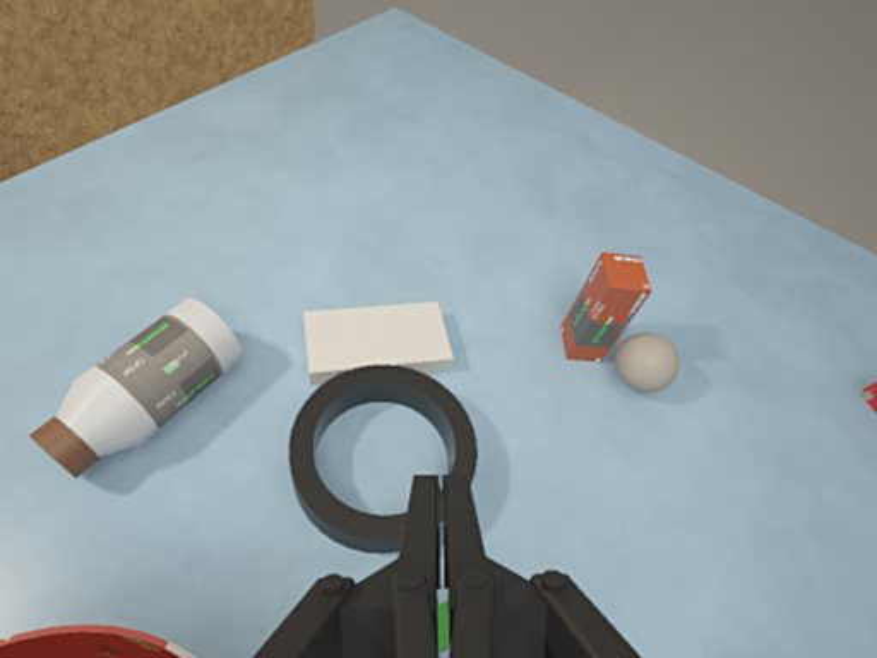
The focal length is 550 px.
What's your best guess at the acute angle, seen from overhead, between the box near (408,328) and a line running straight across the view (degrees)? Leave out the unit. 12
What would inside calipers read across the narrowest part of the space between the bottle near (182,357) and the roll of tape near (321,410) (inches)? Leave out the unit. 2.0
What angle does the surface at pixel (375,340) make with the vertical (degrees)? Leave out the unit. 90
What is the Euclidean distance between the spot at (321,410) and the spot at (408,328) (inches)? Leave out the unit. 3.2
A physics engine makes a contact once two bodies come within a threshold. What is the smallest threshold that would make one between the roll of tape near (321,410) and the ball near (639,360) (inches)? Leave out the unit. 4.4
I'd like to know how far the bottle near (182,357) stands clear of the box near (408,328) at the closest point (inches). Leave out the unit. 1.5
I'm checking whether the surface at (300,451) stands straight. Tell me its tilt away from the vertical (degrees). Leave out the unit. 90
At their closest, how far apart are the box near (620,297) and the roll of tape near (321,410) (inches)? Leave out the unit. 3.7
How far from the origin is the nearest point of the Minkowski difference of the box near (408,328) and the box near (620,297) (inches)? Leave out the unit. 3.2
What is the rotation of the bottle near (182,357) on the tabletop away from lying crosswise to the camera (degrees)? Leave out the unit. 56
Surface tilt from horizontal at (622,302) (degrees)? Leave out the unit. 90
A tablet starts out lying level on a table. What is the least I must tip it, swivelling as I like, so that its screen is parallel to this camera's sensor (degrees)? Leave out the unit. 37
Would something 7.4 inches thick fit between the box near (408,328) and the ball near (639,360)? No
